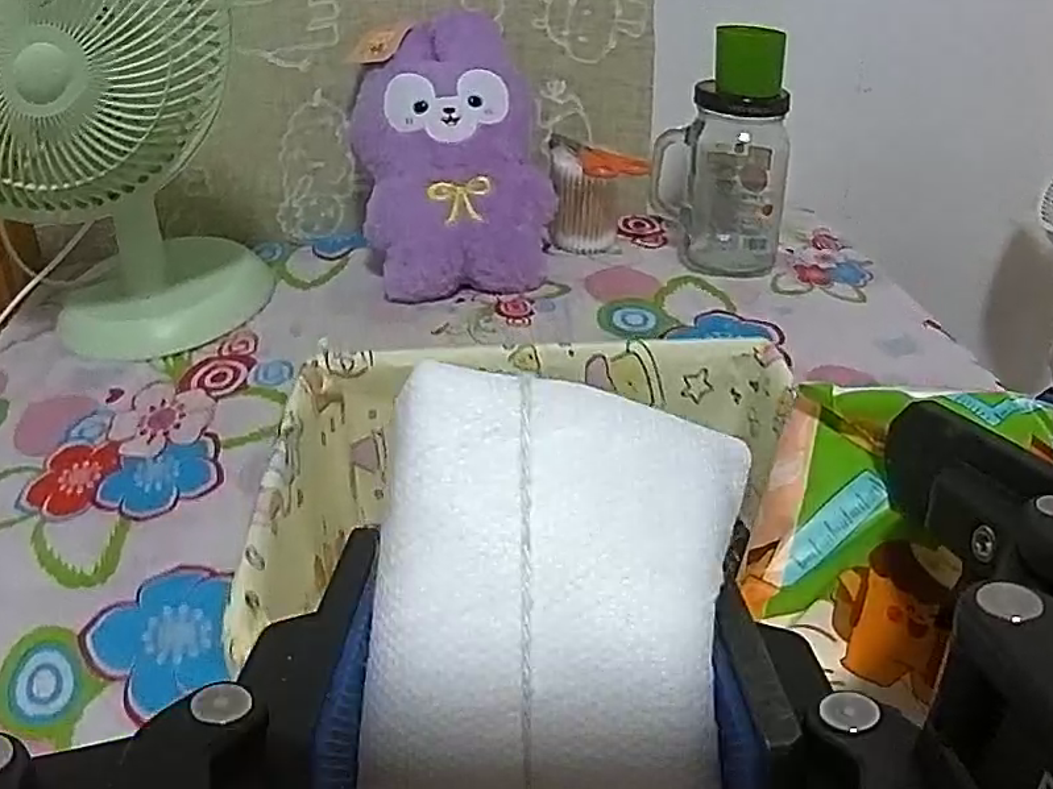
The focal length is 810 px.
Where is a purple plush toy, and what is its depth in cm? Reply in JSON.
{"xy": [442, 121], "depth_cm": 55.3}
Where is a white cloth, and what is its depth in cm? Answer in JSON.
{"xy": [544, 603], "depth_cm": 8.8}
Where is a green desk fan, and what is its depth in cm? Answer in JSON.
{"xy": [61, 32], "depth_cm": 35.7}
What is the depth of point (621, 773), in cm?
8.1
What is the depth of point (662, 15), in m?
0.636
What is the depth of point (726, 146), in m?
0.558
